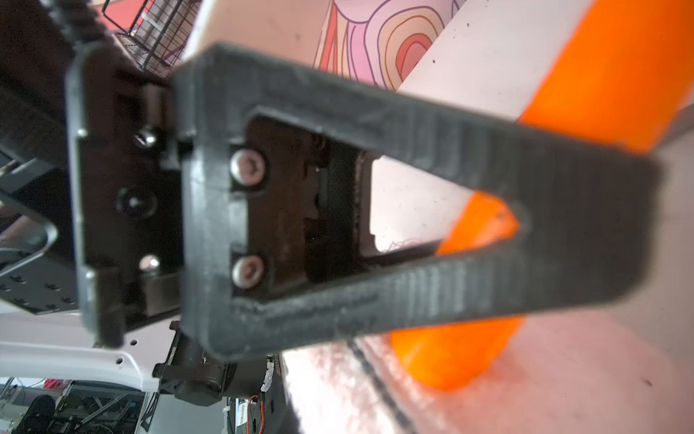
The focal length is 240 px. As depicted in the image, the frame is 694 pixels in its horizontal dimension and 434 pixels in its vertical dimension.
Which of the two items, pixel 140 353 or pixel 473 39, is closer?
pixel 140 353

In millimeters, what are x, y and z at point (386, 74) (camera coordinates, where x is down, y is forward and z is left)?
(-306, 559, -118)

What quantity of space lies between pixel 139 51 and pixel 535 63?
1.865 feet

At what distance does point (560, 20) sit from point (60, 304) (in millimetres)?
551

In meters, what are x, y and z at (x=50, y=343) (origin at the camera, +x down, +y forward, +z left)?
(0.118, 0.240, 0.282)

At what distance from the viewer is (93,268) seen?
5.2 centimetres

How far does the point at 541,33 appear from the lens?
0.316 metres

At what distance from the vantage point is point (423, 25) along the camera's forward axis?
538mm

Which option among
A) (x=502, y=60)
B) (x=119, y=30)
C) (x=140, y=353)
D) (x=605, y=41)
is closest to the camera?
(x=605, y=41)

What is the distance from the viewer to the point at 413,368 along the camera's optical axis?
0.048m

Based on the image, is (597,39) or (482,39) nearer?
(597,39)

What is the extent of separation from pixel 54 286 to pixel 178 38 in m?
0.420

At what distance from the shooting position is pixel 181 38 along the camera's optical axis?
1.316 feet

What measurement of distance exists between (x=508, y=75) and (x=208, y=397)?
54.3 centimetres

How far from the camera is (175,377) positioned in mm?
272

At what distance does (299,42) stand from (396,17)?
1.825ft

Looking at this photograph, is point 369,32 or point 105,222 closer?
point 105,222

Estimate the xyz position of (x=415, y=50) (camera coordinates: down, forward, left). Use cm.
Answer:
(-35.5, 55.6, -18.4)

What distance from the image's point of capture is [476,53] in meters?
0.387

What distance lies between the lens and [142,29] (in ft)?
1.229

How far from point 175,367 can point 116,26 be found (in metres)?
0.462

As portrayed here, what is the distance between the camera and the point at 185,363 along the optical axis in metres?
0.280

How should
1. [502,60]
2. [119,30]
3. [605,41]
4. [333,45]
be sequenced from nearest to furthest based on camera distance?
[605,41], [502,60], [119,30], [333,45]
